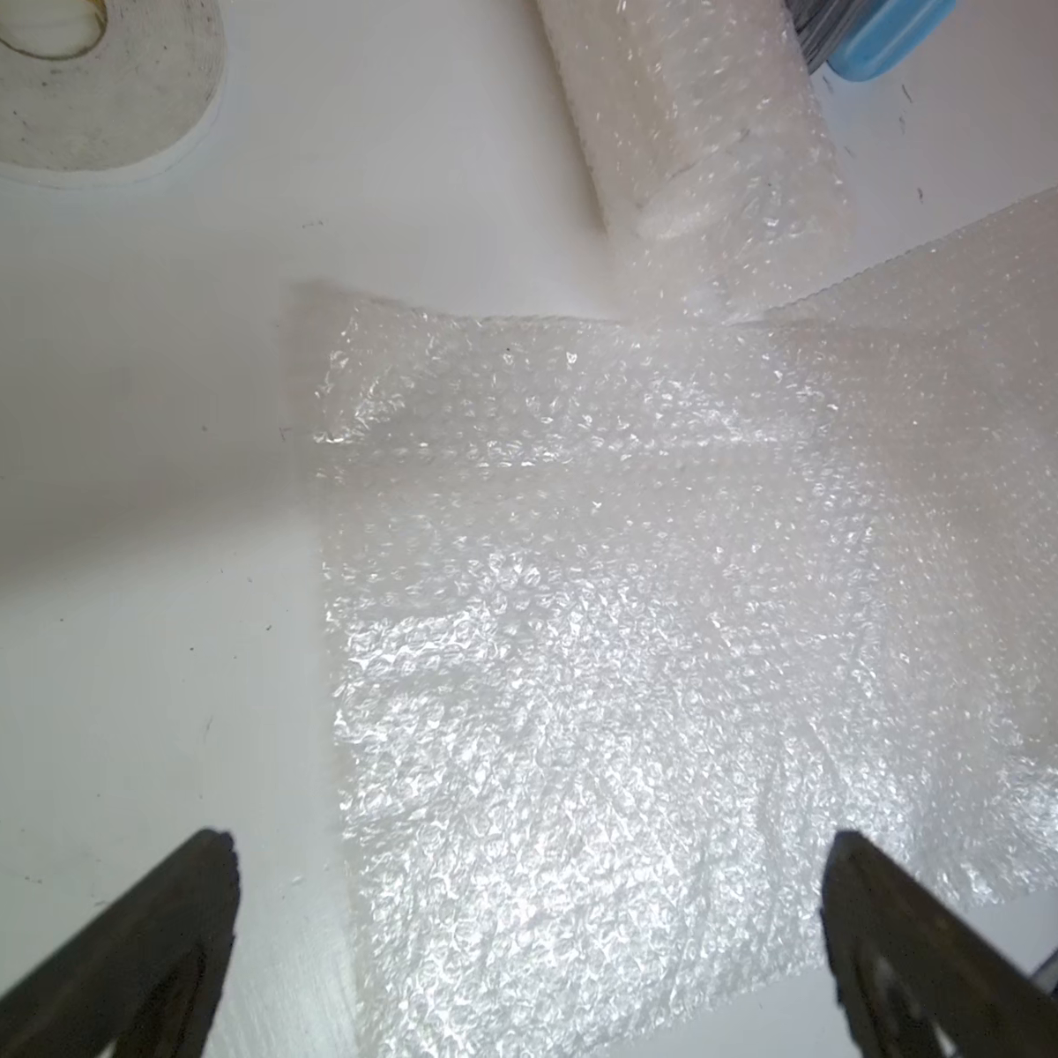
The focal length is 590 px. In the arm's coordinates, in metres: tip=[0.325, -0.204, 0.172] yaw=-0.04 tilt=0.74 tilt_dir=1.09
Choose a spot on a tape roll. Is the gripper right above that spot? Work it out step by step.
Tape roll: pixel (88, 119)
Spot straight below the gripper: (391, 731)
Gap right in the image ≈ -0.121 m
Gap up in the image ≈ 0.212 m
Image right, in the arm's axes = (cos(yaw), sin(yaw)) = (cos(-0.04), sin(-0.04)) = (0.999, -0.040)
Image up, in the arm's axes = (-sin(yaw), cos(yaw)) = (0.040, 0.999)
Move = gap right · image right + gap up · image up = -0.121 · (0.999, -0.040) + 0.212 · (0.040, 0.999) = (-0.112, 0.217) m
Target = tip + move = (0.325, -0.204) + (-0.112, 0.217) = (0.213, 0.013) m
Length of the move = √((-0.112)² + 0.217²) = 0.244 m
Lined up (within 0.02 m)? 0.244 ≥ 0.02, so no
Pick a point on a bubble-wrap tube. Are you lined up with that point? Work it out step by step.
Bubble-wrap tube: pixel (723, 200)
Spot straight below the gripper: (391, 731)
Gap right in the image ≈ 0.124 m
Gap up in the image ≈ 0.207 m
Image right, in the arm's axes = (cos(yaw), sin(yaw)) = (cos(-0.04), sin(-0.04)) = (0.999, -0.040)
Image up, in the arm's axes = (-sin(yaw), cos(yaw)) = (0.040, 0.999)
Move = gap right · image right + gap up · image up = 0.124 · (0.999, -0.040) + 0.207 · (0.040, 0.999) = (0.132, 0.202) m
Target = tip + move = (0.325, -0.204) + (0.132, 0.202) = (0.457, -0.002) m
Length of the move = √(0.132² + 0.202²) = 0.241 m
Lined up (within 0.02 m)? 0.241 ≥ 0.02, so no
